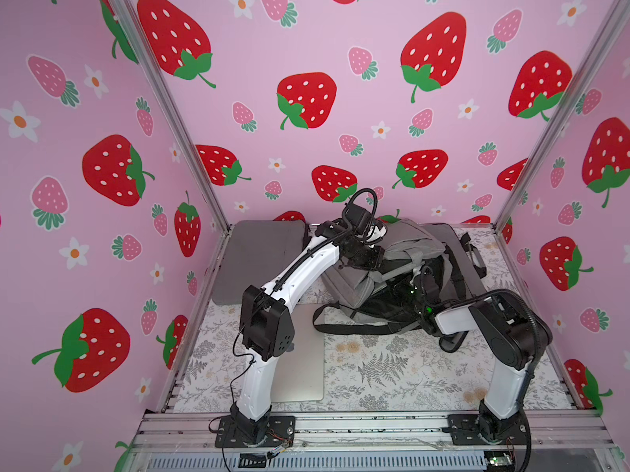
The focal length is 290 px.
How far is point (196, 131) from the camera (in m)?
0.948
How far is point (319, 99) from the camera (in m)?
0.881
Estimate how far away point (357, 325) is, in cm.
94.9
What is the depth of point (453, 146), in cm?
101.4
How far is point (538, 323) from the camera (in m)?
0.531
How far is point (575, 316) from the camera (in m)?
0.834
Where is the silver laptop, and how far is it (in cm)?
(299, 377), 86.8 cm
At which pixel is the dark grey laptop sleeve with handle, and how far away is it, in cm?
(461, 277), 94.7 cm
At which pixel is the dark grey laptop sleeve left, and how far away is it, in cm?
(256, 250), 120.1 cm
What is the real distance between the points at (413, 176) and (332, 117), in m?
0.373
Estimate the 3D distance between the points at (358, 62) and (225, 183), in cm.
64.4
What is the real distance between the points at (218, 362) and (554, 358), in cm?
106.2
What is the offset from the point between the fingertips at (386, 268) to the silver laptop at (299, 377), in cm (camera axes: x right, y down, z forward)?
-25.9, 33.0, 1.5
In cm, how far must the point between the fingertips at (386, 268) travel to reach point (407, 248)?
8.5
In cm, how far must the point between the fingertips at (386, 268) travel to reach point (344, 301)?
16.2
